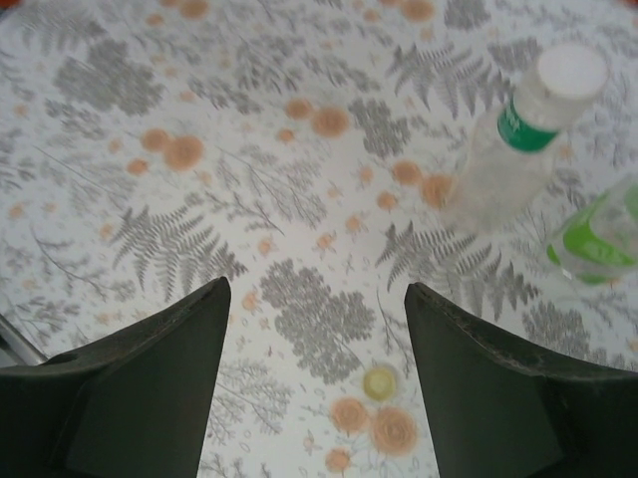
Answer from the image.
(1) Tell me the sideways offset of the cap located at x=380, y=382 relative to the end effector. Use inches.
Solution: Roughly 2.2 inches right for the cap located at x=380, y=382.
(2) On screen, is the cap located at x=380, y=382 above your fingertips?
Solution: No.
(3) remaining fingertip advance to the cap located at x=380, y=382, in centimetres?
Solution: Roughly 4.9 centimetres.
